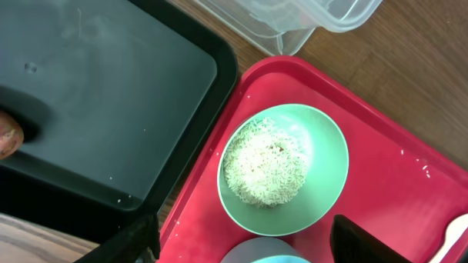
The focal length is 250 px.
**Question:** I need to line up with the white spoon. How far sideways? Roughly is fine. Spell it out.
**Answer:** thirty centimetres right

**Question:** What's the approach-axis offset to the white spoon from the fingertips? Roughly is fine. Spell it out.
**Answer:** nineteen centimetres

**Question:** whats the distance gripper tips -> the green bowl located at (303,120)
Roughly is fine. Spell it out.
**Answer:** fifteen centimetres

